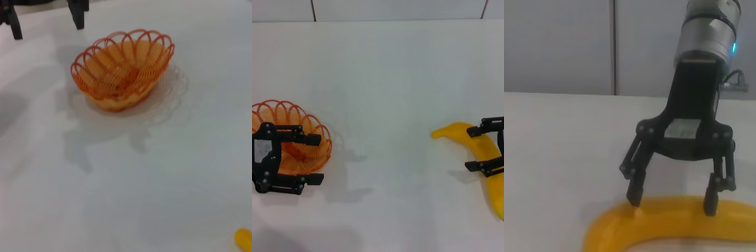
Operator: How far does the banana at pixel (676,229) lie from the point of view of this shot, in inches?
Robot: 19.3 inches
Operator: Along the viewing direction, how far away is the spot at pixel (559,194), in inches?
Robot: 22.6 inches
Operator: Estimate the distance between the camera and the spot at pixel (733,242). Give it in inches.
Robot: 19.0 inches
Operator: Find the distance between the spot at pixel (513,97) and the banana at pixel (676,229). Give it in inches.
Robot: 19.8 inches
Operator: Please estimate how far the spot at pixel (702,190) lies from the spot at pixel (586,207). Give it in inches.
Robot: 5.3 inches
